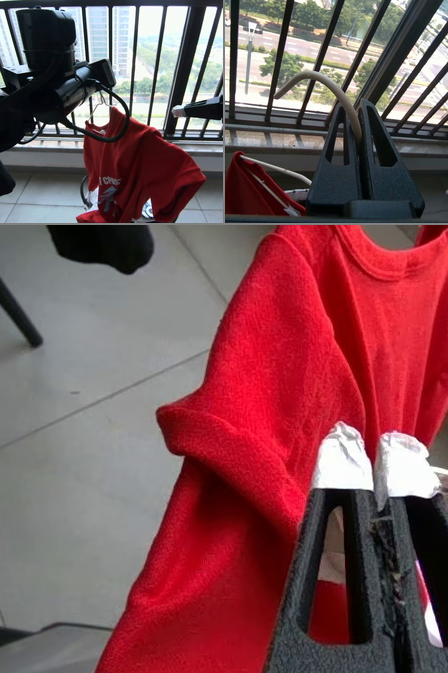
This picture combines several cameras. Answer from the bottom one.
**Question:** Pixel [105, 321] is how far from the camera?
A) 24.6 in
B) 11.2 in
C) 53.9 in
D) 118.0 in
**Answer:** C

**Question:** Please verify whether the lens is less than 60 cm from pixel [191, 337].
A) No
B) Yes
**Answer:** A

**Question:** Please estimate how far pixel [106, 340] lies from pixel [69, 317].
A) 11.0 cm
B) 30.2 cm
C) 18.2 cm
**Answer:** A

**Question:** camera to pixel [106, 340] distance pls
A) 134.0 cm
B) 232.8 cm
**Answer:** A

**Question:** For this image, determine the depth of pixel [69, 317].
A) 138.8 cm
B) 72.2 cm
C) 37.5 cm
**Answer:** A

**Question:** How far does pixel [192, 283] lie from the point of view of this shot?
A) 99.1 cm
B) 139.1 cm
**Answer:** B

